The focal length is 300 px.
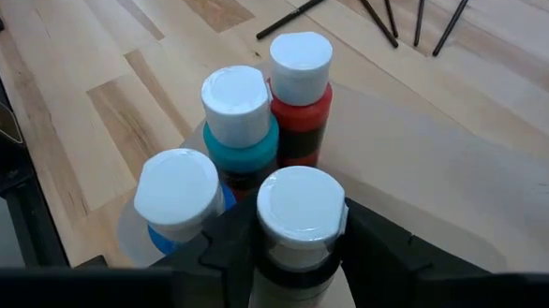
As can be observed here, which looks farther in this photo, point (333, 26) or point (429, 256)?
point (333, 26)

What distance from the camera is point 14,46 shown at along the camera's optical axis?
11.36 inches

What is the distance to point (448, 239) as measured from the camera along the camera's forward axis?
18.9 centimetres

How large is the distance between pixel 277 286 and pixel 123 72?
0.249 m

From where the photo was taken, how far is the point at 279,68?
0.418ft

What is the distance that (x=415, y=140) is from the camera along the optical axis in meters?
0.230

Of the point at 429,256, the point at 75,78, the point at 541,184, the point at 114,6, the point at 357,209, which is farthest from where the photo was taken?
the point at 114,6

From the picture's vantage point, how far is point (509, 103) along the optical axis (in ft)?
0.823

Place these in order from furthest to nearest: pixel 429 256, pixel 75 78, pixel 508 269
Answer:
pixel 75 78
pixel 508 269
pixel 429 256

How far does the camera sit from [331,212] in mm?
86

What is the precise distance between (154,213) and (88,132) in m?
0.185

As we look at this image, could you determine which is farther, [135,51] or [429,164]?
[135,51]

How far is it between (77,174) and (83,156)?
0.050 ft

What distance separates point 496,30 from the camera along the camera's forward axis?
0.304m

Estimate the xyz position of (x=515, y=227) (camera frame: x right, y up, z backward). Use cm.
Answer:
(15.3, -4.6, -19.3)

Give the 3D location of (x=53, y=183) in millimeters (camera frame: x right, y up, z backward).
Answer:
(-153, -21, -207)

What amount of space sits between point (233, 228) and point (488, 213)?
193 mm

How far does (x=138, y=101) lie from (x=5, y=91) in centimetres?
12.2

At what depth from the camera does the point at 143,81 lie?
0.263 metres

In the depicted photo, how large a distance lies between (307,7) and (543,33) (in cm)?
23.2

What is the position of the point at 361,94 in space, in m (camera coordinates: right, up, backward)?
(0.072, 0.050, -0.256)

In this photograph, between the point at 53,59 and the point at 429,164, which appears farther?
the point at 53,59

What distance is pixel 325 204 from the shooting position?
0.287 ft
